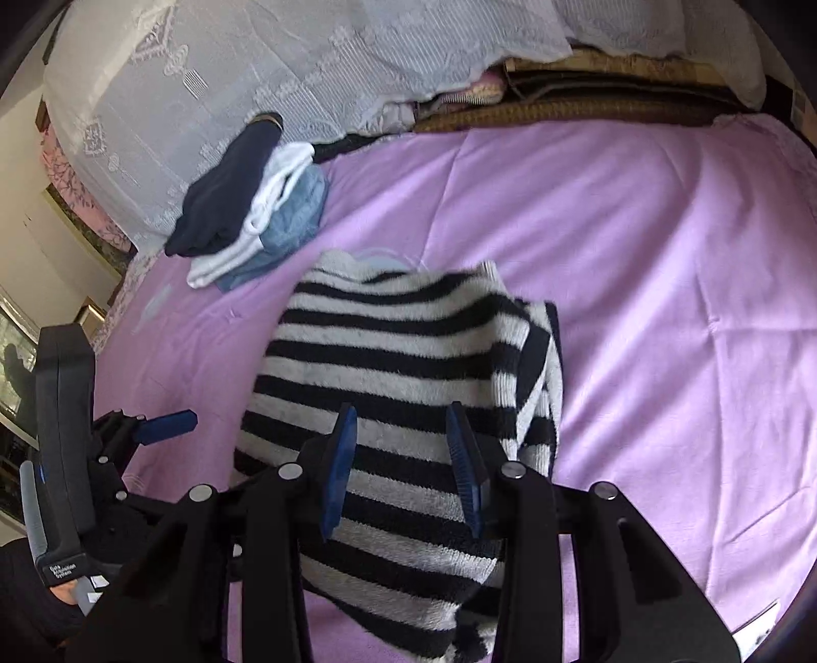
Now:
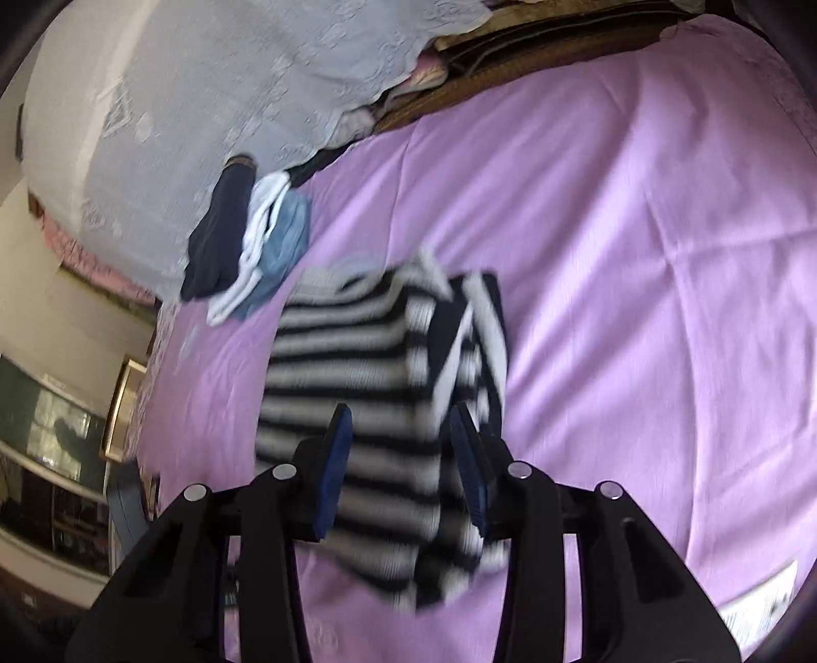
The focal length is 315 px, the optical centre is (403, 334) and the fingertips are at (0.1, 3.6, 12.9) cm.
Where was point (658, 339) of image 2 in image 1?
[698, 402]
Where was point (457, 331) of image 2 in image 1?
[545, 359]
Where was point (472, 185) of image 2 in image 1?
[529, 211]
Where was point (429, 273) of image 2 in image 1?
[506, 288]
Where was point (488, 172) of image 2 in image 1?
[548, 203]
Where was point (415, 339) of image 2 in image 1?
[505, 357]
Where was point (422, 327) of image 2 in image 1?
[518, 345]
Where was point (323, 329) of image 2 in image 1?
[350, 320]
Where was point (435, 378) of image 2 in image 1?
[521, 406]
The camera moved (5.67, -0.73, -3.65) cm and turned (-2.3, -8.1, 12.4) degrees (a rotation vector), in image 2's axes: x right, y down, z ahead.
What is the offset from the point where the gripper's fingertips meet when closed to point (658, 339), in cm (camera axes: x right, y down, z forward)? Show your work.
Match in image 1: (698, 402)
Lens distortion: too large to triangulate
Estimated depth ≈ 13.6 cm
Right of the camera ≈ 14.6 cm
Down from the camera ≈ 0.3 cm
From the fingertips = (right, down, depth) − fingertips = (14.6, 0.3, 13.6) − (0.1, 3.6, 12.9) = (14.5, -3.3, 0.7) cm
Between the fingers? no
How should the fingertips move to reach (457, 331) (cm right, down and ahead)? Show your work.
Match in image 1: (545, 359)
Lens distortion: small
With the camera's turn undone = (545, 359) rotated by (2.3, 8.1, -12.4) degrees = (603, 309)
Disparity in x = 603 − 457 = 146 px
Pixels from centre = 603 − 403 = 200 px
Depth = (focal length × move right − pixels from centre × move ahead) ÷ disparity = (315 × 5.67 − 200 × (-3.65)) ÷ 146 = (1786.05 − (-730)) ÷ 146 = 2516.05 ÷ 146 = 17.2 cm
Right of the camera = (x − centre x) × depth ÷ focal length = (457 − 403) × 17.2 ÷ 315 = 2.9 cm
Down from the camera = (y − centre y) × depth ÷ focal length = (331 − 334) × 17.2 ÷ 315 = -0.2 cm
From the fingertips = (right, down, depth) − fingertips = (2.9, -0.2, 17.2) − (0.1, 3.6, 12.9) = (2.8, -3.8, 4.3) cm
Between the fingers? no
